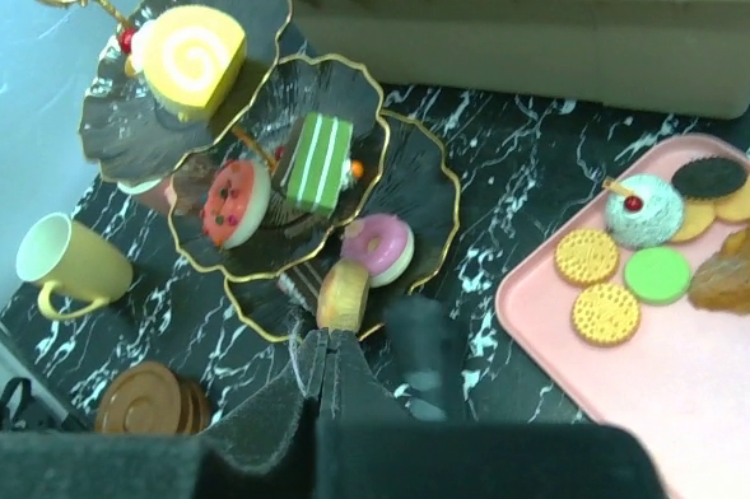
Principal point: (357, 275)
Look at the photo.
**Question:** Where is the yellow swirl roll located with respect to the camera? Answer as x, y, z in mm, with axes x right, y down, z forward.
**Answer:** -90, -129, 306

